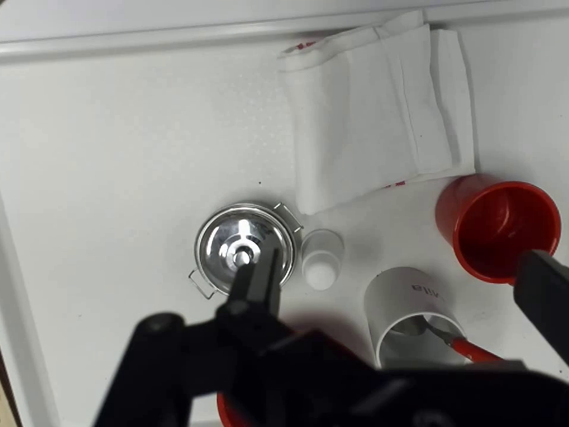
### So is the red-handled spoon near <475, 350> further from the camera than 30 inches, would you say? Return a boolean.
false

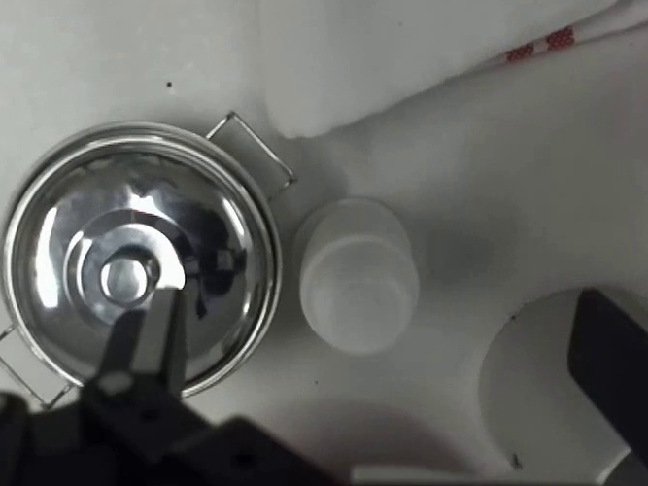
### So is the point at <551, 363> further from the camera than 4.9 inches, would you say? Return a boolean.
true

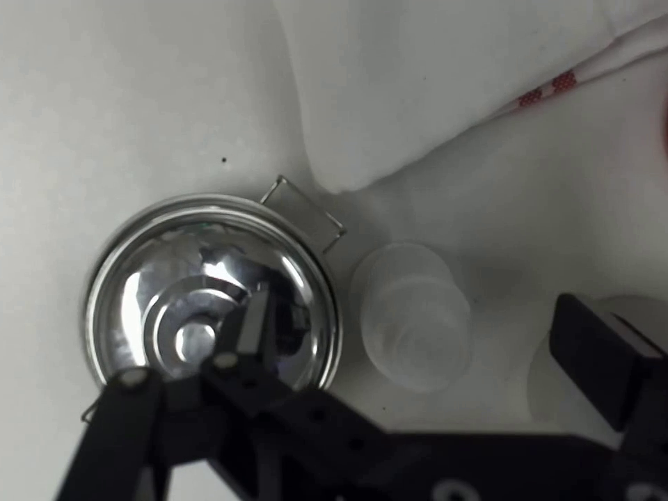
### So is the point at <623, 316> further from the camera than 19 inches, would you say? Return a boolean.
false

